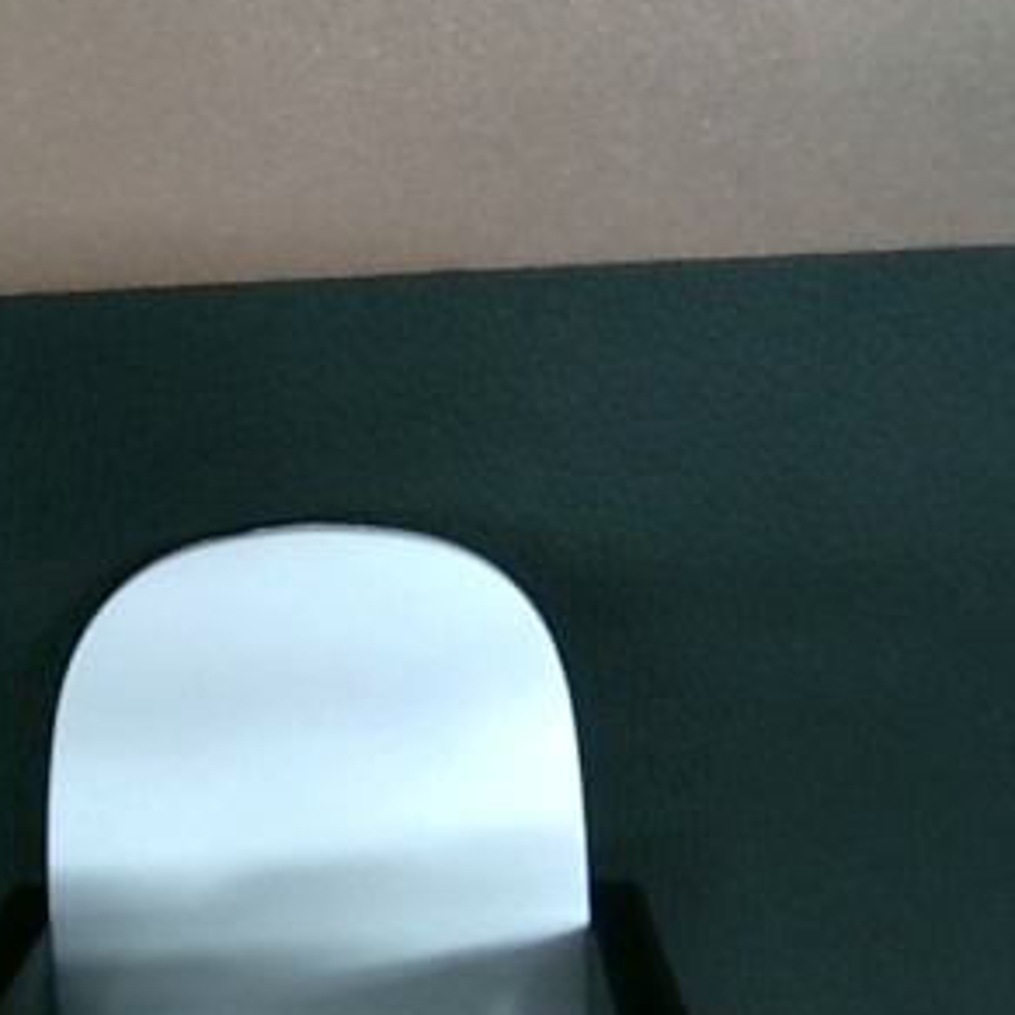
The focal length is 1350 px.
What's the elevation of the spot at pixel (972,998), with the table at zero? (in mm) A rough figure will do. approx. 0 mm
